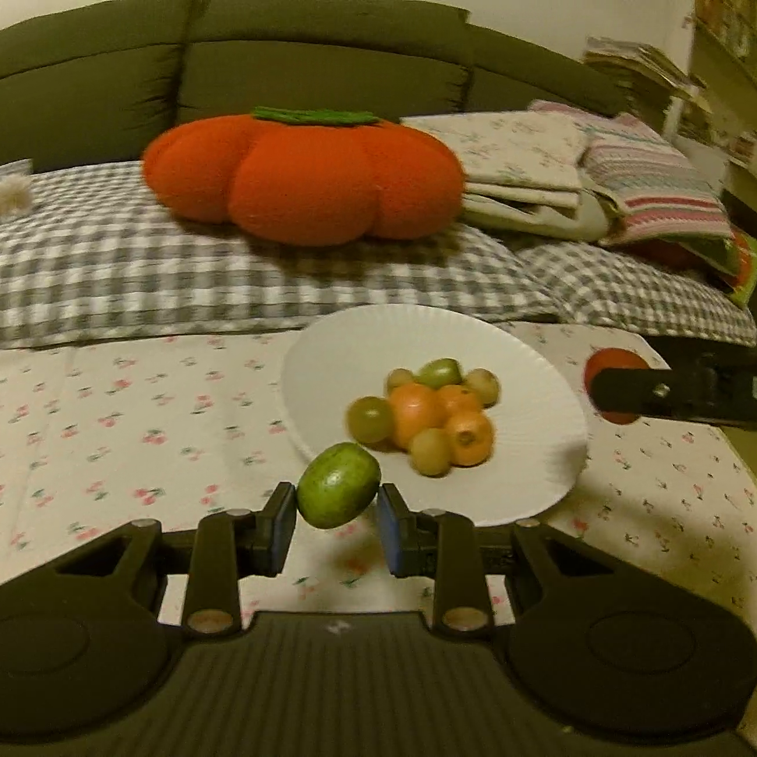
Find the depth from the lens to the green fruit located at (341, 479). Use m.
0.144
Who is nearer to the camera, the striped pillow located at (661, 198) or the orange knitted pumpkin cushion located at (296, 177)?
orange knitted pumpkin cushion
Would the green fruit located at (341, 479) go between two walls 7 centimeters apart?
yes
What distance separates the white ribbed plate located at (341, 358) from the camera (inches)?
12.3
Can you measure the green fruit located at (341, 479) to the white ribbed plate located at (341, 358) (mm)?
176
